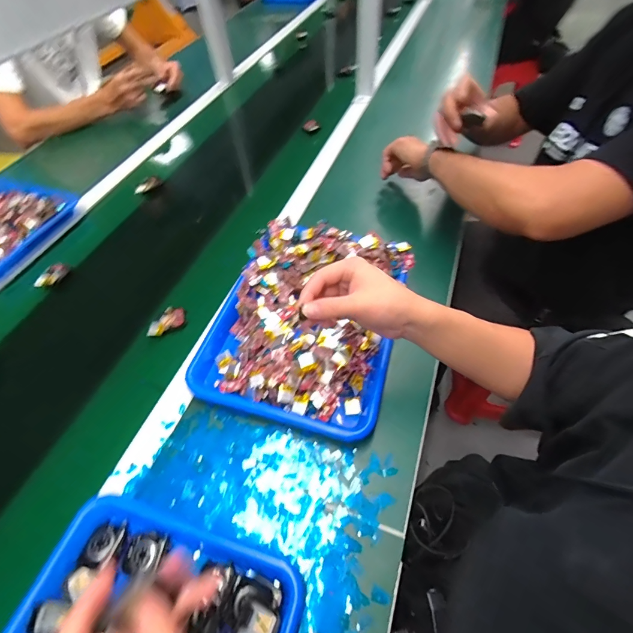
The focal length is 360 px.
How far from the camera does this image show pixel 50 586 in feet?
1.091

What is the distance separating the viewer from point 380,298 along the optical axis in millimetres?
355

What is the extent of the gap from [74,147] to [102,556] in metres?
0.889

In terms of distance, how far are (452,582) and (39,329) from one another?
3.297ft

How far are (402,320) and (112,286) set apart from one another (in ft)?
2.798

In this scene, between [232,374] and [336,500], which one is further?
[232,374]

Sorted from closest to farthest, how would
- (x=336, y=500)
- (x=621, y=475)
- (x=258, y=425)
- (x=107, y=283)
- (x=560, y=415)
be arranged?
(x=621, y=475) < (x=560, y=415) < (x=336, y=500) < (x=258, y=425) < (x=107, y=283)

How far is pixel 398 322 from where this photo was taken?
0.365 meters

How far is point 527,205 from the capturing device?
44.1 cm

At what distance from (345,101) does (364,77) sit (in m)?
0.073

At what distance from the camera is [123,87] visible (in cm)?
89.5

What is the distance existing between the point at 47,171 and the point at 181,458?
800 mm

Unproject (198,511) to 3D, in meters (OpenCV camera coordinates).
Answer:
(-0.130, 0.214, 0.391)

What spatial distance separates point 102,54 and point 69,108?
0.347m

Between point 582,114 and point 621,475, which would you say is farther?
point 582,114

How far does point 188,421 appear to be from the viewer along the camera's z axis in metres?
0.459

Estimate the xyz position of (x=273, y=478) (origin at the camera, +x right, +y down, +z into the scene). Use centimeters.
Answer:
(-5.0, 18.8, 41.3)

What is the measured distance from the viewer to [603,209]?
399mm

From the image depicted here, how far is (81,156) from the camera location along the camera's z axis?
0.862 metres

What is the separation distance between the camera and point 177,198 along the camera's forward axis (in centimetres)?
127.0

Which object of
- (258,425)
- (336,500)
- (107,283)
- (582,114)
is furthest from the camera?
(107,283)

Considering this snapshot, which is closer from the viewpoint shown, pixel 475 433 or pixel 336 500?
pixel 336 500

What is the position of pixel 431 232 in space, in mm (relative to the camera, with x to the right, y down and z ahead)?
(238, -174, 734)
